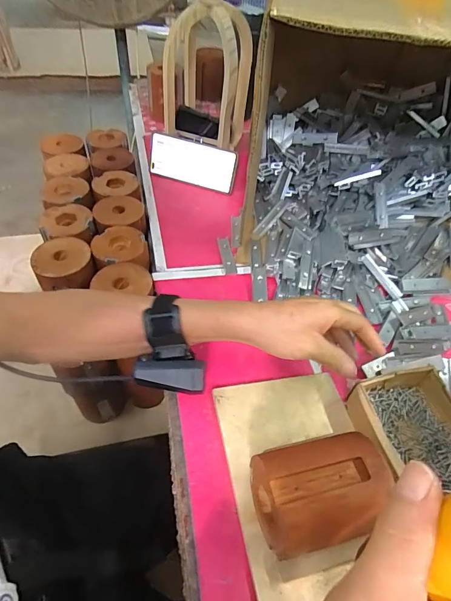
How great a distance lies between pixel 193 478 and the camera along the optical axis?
1.195ft

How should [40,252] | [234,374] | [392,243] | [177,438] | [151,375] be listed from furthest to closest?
[392,243], [40,252], [234,374], [177,438], [151,375]

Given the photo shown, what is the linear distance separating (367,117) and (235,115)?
9.48 inches

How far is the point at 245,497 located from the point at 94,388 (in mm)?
320

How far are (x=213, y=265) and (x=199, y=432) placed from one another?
25.5 cm

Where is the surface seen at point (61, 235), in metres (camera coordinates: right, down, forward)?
(-0.240, -0.095, 0.543)

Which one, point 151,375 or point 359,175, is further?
point 359,175

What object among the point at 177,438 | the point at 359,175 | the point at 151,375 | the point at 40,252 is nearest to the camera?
the point at 151,375

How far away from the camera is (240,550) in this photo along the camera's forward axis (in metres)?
0.325

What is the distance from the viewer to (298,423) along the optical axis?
1.327 ft

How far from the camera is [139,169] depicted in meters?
0.712

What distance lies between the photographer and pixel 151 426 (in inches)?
26.51

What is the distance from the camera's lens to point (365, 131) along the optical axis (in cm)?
66.2

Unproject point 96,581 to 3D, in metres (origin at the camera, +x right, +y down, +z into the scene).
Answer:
(-0.121, 0.264, 0.347)

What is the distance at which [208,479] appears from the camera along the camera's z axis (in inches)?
14.33

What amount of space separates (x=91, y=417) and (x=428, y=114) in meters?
0.808

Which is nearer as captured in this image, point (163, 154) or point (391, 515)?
point (391, 515)

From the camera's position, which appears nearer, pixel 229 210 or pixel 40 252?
pixel 40 252

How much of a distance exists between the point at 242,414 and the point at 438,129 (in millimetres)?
627

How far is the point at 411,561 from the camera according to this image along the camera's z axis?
142mm

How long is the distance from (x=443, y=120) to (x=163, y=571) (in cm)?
83.7

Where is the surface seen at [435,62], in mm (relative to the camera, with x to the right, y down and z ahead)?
(337, -383, 595)

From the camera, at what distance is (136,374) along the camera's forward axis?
35.4cm
